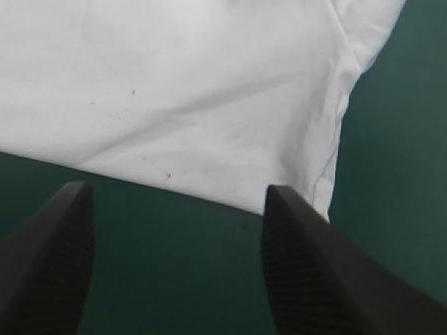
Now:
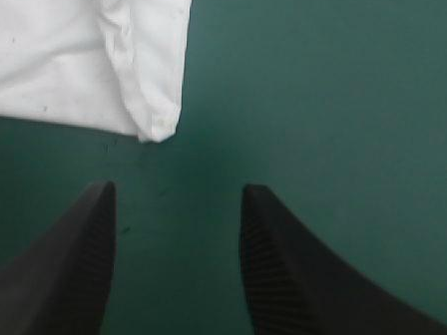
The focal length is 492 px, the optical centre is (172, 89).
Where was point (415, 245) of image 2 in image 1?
out of view
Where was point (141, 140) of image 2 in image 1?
hidden
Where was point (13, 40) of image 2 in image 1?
[133, 92]
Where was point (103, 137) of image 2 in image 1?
[236, 216]
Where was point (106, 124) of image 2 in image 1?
[240, 200]
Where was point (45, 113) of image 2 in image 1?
[168, 180]
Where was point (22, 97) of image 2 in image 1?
[142, 160]
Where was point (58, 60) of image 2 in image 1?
[184, 118]
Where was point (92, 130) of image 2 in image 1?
[223, 206]
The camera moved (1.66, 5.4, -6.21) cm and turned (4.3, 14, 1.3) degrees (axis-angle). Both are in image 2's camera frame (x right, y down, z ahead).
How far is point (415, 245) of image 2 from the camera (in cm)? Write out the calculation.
Same point in image 1: out of view, so can't triangulate
Depth by eye ≈ 29.9 cm
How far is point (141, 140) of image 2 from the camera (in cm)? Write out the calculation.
Same point in image 1: hidden, so can't triangulate
Depth by eye ≈ 30.3 cm
